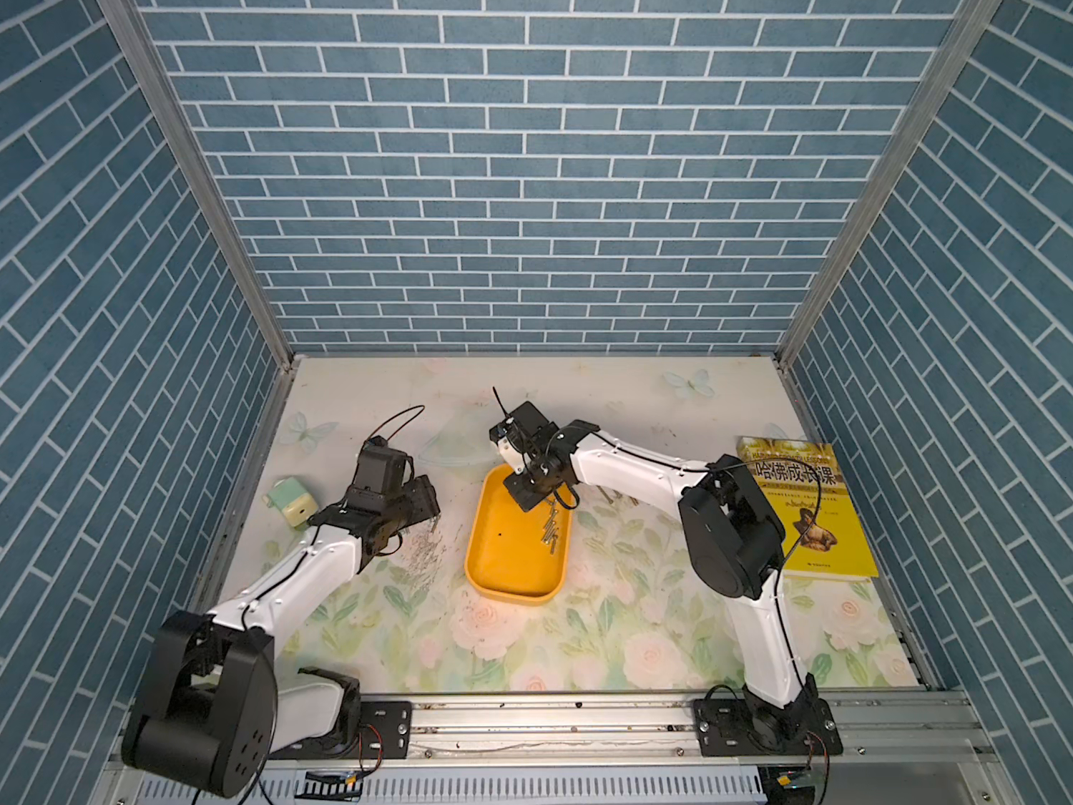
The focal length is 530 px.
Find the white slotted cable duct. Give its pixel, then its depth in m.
(727, 783), 0.716 m
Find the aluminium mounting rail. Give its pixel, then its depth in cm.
(876, 727), 77.0 cm
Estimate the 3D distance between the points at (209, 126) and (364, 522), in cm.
72.2
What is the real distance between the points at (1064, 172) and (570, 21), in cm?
65.9
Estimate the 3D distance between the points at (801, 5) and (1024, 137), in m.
0.34
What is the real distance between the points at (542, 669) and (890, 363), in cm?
79.8
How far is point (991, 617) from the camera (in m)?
0.74
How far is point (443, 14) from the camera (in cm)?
75.4
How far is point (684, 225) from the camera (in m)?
1.01
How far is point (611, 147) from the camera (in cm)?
90.3
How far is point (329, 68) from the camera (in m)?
0.81
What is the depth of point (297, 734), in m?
0.57
